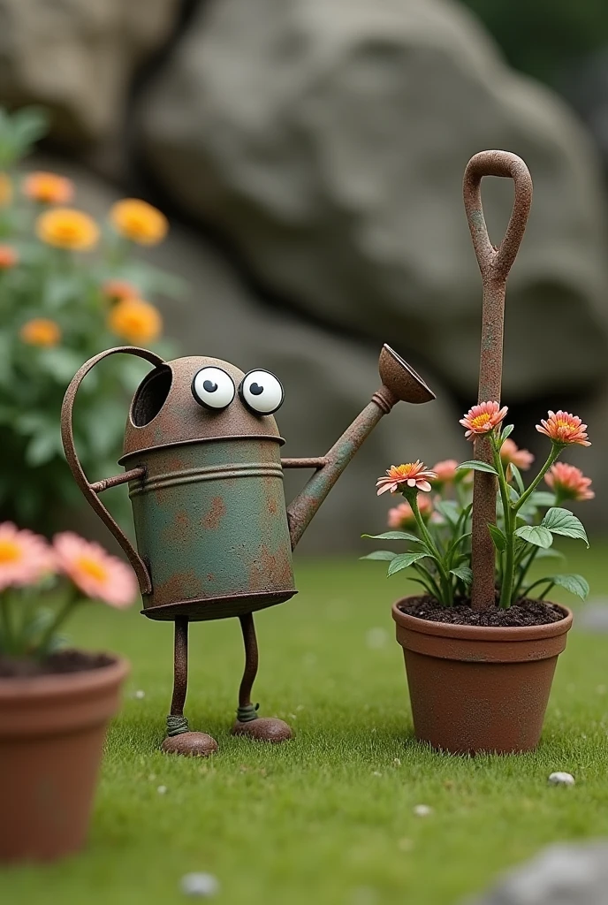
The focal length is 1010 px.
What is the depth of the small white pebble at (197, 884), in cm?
144.9
